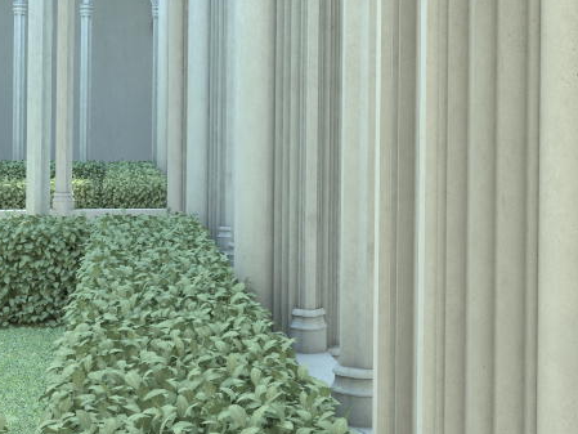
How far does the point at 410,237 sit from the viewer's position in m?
2.65

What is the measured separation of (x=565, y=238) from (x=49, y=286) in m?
7.85

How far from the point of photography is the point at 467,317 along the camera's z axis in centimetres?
223

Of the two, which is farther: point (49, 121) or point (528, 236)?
point (49, 121)

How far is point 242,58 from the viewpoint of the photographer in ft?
19.6

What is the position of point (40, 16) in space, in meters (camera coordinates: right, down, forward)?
(-2.20, -1.79, 10.27)

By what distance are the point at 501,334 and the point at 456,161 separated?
0.34 m

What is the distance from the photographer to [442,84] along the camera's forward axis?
7.30 feet

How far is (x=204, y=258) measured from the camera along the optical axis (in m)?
6.86

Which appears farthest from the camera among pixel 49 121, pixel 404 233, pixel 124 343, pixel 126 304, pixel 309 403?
pixel 49 121

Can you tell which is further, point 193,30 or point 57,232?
point 193,30

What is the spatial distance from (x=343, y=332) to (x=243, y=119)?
1816 millimetres

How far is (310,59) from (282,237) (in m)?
0.93

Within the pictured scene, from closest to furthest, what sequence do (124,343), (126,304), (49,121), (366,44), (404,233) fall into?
(404,233)
(366,44)
(124,343)
(126,304)
(49,121)

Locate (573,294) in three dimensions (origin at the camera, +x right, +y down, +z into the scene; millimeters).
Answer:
(529, 144, 2104)

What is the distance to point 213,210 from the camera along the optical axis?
34.5 ft

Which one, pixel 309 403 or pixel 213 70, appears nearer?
pixel 309 403

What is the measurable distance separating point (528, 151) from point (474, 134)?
0.36 ft

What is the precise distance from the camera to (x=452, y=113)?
2.22 metres

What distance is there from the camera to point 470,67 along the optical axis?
2193mm

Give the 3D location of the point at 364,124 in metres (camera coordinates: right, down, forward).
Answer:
(0.29, -0.36, 4.39)

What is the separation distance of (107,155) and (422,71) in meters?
25.7

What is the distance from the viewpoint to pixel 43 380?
24.6 feet
